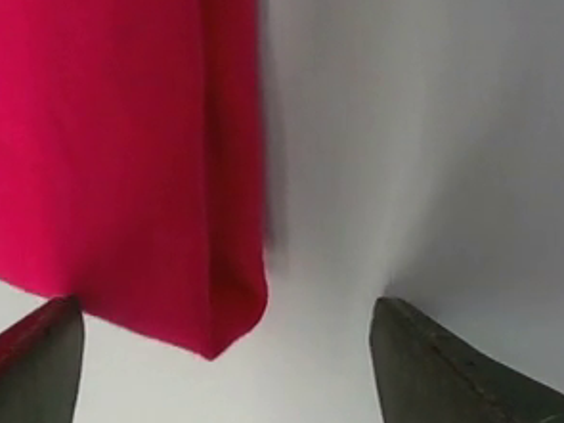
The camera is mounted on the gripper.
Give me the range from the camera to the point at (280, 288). Somewhere near 16.3 centimeters.
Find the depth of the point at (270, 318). Close to 16.9 centimeters.
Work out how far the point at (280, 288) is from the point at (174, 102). They're about 5.4 centimeters apart.
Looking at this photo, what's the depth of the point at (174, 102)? Roughly 12.7 centimeters.
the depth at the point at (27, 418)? About 10.8 centimeters from the camera.
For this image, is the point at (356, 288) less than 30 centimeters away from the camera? yep
